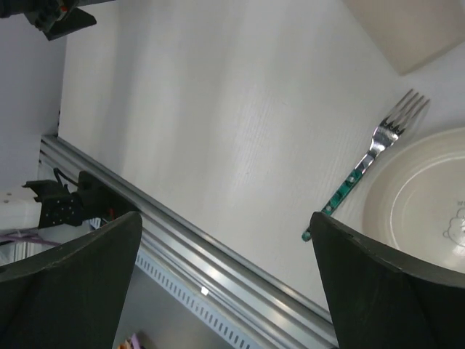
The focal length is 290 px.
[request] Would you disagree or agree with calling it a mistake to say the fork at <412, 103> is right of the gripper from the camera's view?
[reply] disagree
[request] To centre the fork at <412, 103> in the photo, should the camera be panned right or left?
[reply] right
